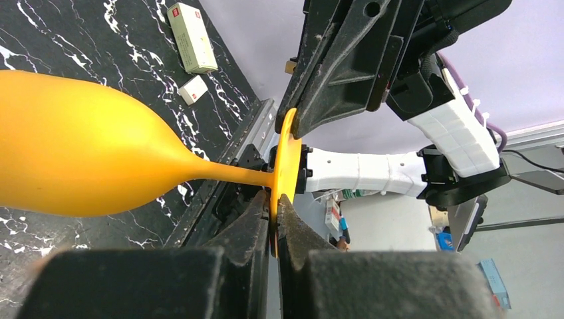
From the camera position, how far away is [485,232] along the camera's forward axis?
2.445 meters

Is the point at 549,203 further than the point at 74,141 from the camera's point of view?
Yes

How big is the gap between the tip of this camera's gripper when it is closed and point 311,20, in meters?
0.101

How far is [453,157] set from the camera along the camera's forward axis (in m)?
0.391

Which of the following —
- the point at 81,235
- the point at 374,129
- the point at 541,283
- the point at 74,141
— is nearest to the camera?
the point at 74,141

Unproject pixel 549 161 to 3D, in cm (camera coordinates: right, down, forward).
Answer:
(58.0, -0.2, 60.6)

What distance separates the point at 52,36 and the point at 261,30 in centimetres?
41.6

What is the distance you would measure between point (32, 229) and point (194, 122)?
0.910ft

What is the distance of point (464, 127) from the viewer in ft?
1.127

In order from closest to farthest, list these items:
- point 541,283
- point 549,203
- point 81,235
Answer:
1. point 81,235
2. point 541,283
3. point 549,203

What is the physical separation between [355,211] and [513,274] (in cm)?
128.7

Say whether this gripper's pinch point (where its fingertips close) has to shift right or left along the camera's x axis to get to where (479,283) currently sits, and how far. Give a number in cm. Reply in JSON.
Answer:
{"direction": "right", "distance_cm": 2.5}

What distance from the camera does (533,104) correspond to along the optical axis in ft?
2.008

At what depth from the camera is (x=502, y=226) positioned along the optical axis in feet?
7.872

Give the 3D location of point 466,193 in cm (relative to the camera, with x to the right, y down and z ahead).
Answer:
(29.0, 4.8, 43.5)

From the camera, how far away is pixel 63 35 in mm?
336

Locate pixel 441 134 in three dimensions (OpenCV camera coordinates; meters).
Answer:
(0.207, -0.035, 0.359)

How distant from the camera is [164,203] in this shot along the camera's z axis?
406 millimetres

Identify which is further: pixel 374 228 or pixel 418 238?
pixel 374 228

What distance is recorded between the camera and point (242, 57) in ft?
2.215

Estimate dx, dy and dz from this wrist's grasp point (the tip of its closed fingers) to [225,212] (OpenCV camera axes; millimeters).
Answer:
(-88, 71, 353)

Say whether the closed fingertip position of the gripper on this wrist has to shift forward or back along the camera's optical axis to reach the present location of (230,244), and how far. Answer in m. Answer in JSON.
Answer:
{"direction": "back", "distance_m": 0.069}

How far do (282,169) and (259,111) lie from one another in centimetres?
58.1

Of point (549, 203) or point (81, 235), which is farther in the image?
point (549, 203)

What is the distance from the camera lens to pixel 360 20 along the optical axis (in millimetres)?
153

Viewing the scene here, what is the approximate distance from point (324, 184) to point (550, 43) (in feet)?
1.675

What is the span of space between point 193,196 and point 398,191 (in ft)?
1.106
